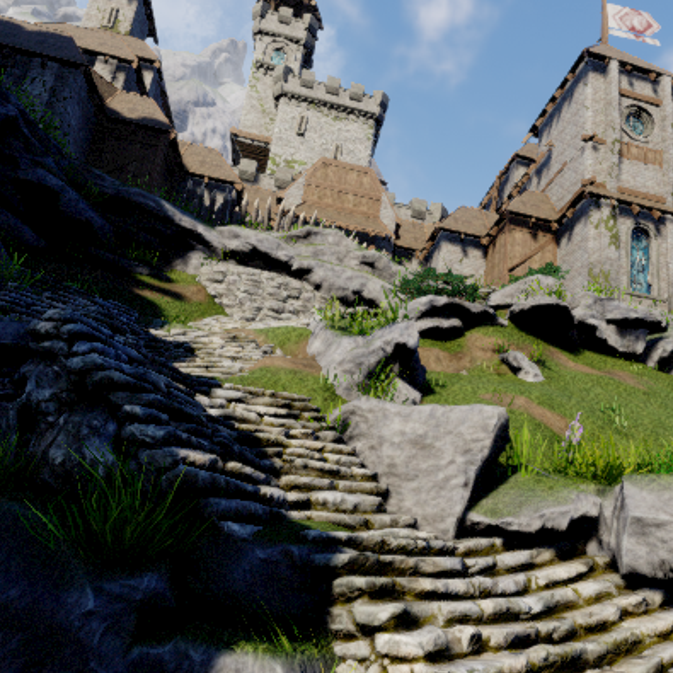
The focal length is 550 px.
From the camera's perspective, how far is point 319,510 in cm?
603

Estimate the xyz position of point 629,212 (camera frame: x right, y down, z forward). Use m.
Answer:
(15.28, -6.44, 27.18)

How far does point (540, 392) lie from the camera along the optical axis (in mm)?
11530

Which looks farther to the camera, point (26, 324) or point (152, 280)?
point (152, 280)

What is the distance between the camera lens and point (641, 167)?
28.2m

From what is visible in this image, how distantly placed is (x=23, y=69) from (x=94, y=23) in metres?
19.1

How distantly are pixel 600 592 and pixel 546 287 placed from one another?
11469 millimetres

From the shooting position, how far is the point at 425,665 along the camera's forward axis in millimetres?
3424

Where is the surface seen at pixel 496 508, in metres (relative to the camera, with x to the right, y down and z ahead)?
(1.95, 2.09, 6.26)

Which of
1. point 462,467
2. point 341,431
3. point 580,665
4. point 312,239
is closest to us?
point 580,665

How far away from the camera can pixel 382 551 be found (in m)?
4.98

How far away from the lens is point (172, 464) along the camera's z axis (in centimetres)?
492

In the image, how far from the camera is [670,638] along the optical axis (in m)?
4.89

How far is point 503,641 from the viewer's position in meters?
4.03

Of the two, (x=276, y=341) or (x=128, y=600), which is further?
(x=276, y=341)

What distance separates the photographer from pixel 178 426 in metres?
5.84

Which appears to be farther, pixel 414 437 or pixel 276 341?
pixel 276 341

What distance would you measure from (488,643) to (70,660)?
288 cm

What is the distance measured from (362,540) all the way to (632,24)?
141 ft

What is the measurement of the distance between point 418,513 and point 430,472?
21.7 inches

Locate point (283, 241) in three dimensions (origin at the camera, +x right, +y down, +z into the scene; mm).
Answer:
(-1934, -3687, 22301)

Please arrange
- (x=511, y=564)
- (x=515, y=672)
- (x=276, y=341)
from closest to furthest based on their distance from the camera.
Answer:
(x=515, y=672), (x=511, y=564), (x=276, y=341)

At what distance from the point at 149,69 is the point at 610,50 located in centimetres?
2829
